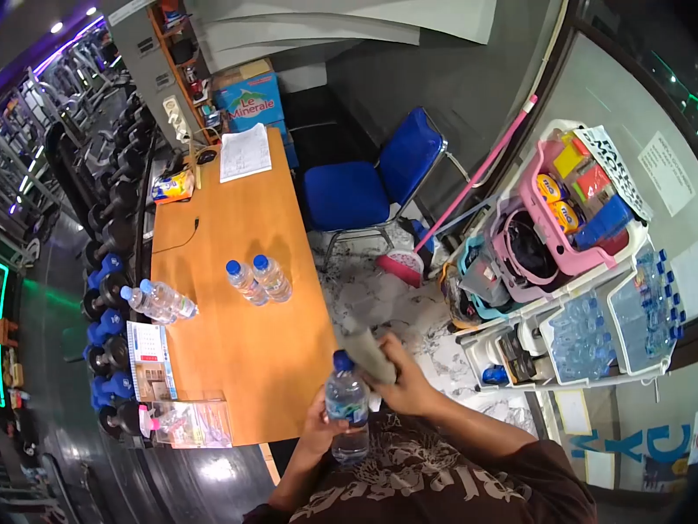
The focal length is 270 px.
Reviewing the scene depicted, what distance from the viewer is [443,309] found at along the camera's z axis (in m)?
1.608

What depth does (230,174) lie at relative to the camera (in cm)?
98.9

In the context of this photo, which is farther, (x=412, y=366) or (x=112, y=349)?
(x=112, y=349)

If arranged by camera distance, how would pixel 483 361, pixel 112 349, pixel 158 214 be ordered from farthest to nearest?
pixel 483 361 → pixel 158 214 → pixel 112 349

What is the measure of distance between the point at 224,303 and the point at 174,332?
215 mm

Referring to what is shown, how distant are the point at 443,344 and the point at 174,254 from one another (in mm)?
1487

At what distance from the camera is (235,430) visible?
2.041ft

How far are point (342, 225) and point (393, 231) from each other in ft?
2.032

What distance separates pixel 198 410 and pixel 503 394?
165.8cm

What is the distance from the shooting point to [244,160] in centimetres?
103.3

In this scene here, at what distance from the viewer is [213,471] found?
1173 mm

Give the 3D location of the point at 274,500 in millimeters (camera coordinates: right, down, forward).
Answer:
(-118, 400, 305)

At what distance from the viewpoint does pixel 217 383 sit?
662 mm

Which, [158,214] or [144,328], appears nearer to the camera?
[144,328]

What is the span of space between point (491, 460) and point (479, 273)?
95.1 cm

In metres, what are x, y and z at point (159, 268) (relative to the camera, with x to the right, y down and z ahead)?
(-0.702, 0.022, 0.821)

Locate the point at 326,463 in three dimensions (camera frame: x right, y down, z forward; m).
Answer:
(-0.034, 0.349, 0.370)

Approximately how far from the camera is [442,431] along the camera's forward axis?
0.331 meters

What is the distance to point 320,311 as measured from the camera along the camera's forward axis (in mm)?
769

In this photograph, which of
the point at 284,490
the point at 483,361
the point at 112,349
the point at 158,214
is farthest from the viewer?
the point at 483,361

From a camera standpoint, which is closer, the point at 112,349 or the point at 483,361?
the point at 112,349

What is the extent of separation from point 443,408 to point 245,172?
1.040 m

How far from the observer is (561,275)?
28.42 inches
